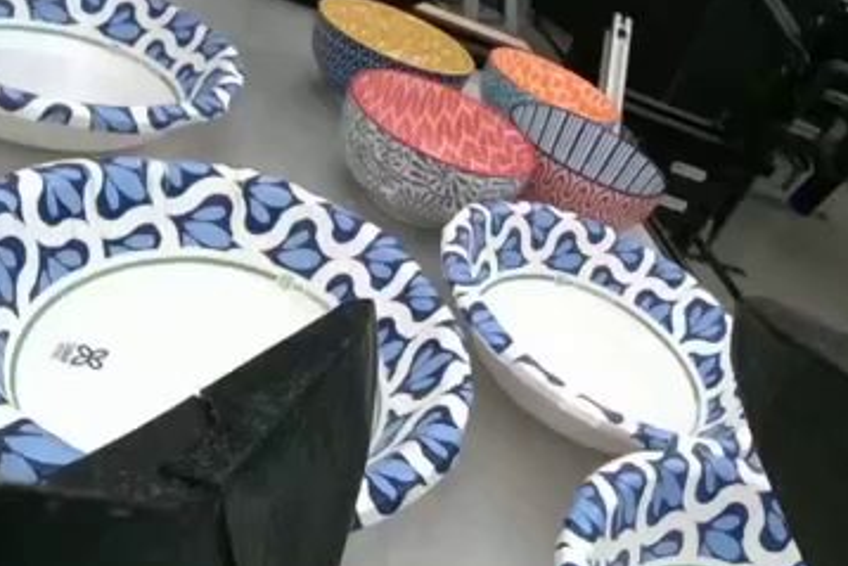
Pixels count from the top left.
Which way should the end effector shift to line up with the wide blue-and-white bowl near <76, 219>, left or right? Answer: I'm going with left.
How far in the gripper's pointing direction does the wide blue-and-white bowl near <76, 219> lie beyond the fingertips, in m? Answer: Approx. 0.17 metres.
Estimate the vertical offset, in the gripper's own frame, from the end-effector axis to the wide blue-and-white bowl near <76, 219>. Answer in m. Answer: It's 0.05 metres down.
